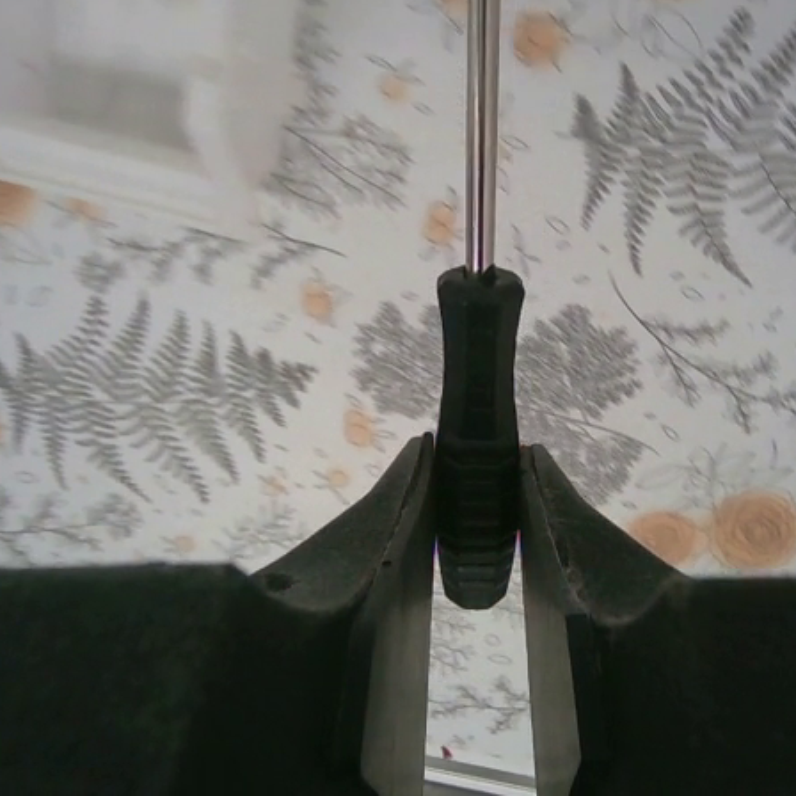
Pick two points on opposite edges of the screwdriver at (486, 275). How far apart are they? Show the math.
Actual size ≈ 1.4 cm
Endpoints: (441, 275), (516, 276)
Apparent size = √((516 - 441)² + (276 - 275)²) = 75 px
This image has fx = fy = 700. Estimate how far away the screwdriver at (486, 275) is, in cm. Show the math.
Depth = focal length · actual size / apparent size = 700 · 1.4 / 75 = 13.1 cm
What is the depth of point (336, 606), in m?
0.063
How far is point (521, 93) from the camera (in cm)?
26.4
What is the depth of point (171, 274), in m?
0.301
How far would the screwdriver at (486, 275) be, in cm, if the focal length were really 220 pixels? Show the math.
Depth = focal length · actual size / apparent size = 220 · 1.4 / 75 = 4.1 cm
